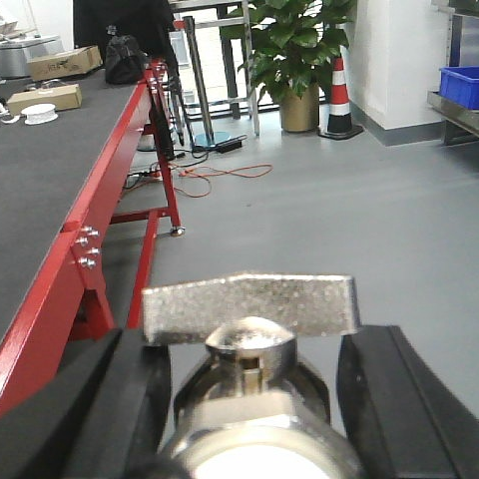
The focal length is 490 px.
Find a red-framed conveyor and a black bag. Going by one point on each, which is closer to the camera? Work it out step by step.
Red-framed conveyor: pixel (8, 201), depth ≈ 104.8 cm
Black bag: pixel (124, 57), depth ≈ 196.9 cm
Comparison: 104.8 < 196.9
Closer: red-framed conveyor
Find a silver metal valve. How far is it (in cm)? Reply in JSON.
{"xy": [247, 305], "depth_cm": 10.5}
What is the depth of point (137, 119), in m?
1.634
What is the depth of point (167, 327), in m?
0.107
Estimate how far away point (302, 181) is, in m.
2.766
